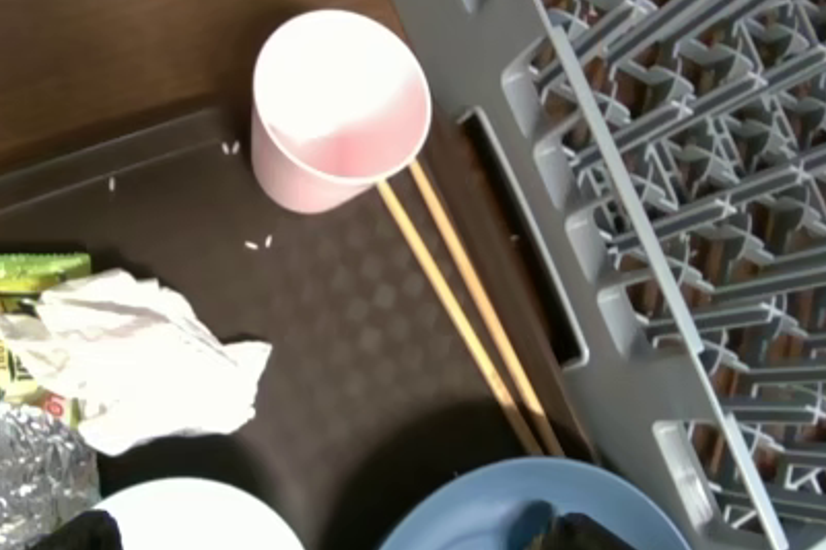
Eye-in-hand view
Q: Estimate the distance between the fingertips and the pink cup. Report lengths in centimeters.
A: Roughly 26 centimeters
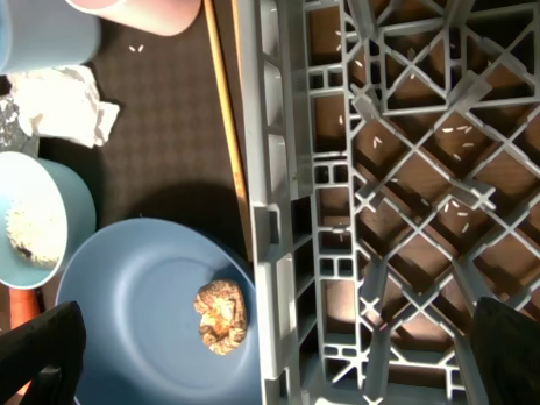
Q: Estimate the distance between the fingertips and the bowl @ (139,270). Report lengths in centimeters.
A: Roughly 27 centimeters
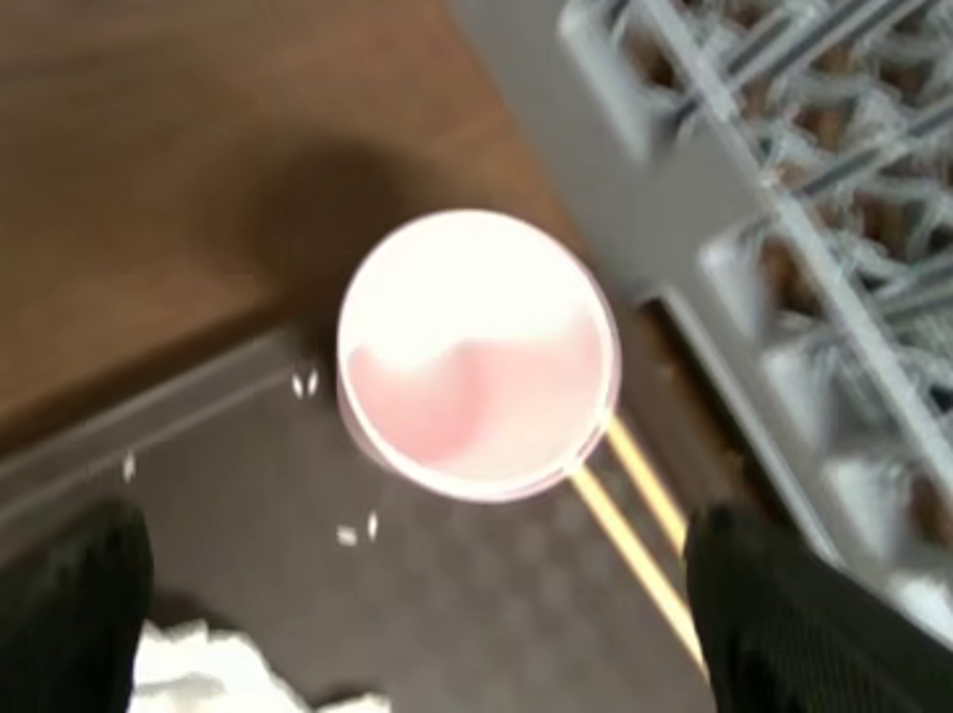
Q: Estimate the distance between the fingertips and the pink cup. Report lengths in centimeters.
A: Roughly 19 centimeters
